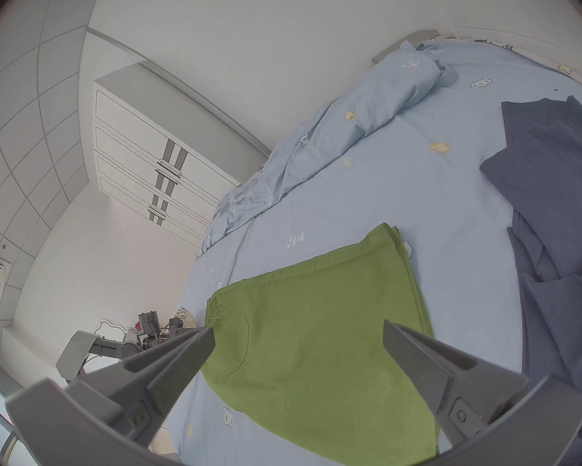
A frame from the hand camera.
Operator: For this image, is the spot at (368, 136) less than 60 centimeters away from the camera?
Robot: Yes.
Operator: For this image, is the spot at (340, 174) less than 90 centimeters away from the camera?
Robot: Yes.
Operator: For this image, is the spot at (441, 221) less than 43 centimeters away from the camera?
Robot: Yes.
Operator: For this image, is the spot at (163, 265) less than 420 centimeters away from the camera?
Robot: Yes.
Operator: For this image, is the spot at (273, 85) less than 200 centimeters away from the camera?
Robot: Yes.
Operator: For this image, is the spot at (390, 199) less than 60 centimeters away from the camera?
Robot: Yes.
